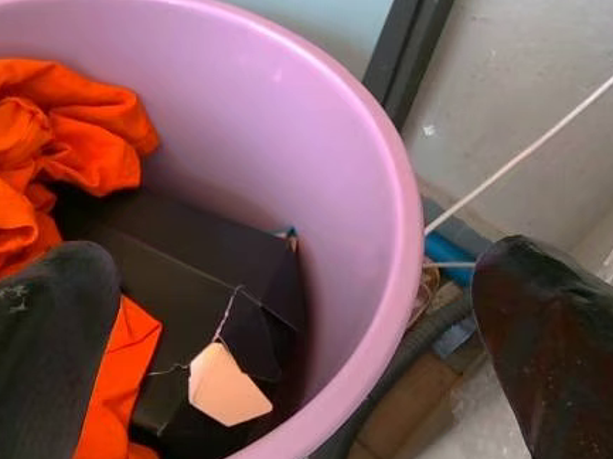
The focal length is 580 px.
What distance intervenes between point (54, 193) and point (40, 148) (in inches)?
1.41

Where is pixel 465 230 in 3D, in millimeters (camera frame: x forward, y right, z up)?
(930, 250, -2)

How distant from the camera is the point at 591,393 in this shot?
0.236 feet

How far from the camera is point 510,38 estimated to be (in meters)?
0.773

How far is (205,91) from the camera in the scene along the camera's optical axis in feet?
1.286

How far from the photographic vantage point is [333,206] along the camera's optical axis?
366mm

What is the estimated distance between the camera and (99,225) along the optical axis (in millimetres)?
373

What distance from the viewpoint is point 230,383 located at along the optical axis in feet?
1.031

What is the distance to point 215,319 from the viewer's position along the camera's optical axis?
0.338 m

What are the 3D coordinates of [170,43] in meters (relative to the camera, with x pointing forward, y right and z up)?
(0.373, -0.091, 0.124)

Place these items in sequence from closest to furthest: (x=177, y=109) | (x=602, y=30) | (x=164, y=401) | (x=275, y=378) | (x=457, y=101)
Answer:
1. (x=164, y=401)
2. (x=275, y=378)
3. (x=177, y=109)
4. (x=602, y=30)
5. (x=457, y=101)

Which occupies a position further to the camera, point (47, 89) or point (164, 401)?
point (47, 89)

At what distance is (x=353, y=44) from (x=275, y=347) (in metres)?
0.234

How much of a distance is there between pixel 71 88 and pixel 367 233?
214 mm

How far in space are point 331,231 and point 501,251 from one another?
0.274m

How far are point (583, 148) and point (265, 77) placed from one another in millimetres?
579

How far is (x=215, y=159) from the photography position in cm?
42.7

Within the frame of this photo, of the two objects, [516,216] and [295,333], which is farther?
[516,216]

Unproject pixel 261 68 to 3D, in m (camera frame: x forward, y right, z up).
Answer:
(0.370, -0.030, 0.104)

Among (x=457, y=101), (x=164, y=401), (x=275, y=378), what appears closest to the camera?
(x=164, y=401)

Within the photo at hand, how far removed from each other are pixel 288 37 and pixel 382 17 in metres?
0.101

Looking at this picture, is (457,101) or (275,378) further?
(457,101)

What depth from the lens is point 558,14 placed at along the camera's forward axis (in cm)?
72.3
